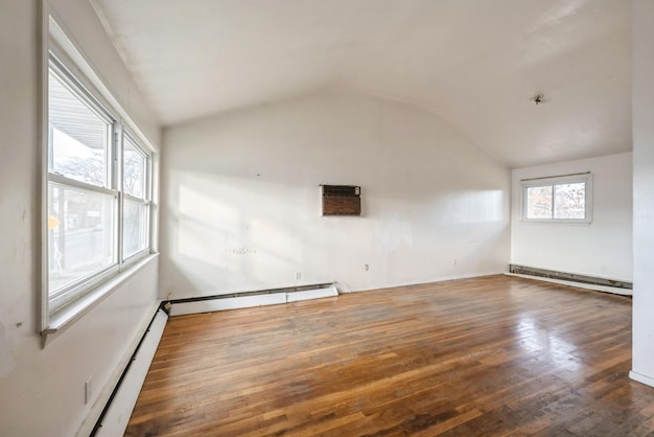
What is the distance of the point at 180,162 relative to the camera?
146 inches

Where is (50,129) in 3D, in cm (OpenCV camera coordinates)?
(-134, -43, 128)

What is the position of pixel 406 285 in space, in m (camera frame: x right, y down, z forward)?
(1.54, 1.31, 5.09)

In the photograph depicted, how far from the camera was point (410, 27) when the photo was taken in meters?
2.91

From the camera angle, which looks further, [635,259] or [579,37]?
[579,37]

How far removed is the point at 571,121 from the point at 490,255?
3.00m

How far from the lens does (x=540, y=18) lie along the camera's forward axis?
2804 mm

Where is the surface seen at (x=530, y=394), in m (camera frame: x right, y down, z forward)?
(1.50, 1.30, 1.94)

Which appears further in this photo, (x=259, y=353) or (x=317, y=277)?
(x=317, y=277)

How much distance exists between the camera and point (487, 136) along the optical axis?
5.48m

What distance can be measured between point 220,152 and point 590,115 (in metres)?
5.66

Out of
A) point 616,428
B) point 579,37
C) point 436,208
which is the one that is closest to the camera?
point 616,428

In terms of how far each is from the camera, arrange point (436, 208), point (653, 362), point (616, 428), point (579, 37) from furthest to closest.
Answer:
point (436, 208), point (579, 37), point (653, 362), point (616, 428)

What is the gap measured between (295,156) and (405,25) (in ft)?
7.41

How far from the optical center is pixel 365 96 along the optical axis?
4789mm

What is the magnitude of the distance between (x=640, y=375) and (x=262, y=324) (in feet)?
11.5

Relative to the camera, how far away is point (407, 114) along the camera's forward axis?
16.9 ft

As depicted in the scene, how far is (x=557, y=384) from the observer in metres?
2.06

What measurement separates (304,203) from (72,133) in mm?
3046

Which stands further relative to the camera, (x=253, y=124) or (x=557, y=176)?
(x=557, y=176)

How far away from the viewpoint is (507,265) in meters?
6.27

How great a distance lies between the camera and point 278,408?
5.90ft

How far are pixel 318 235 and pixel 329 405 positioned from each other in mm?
2820
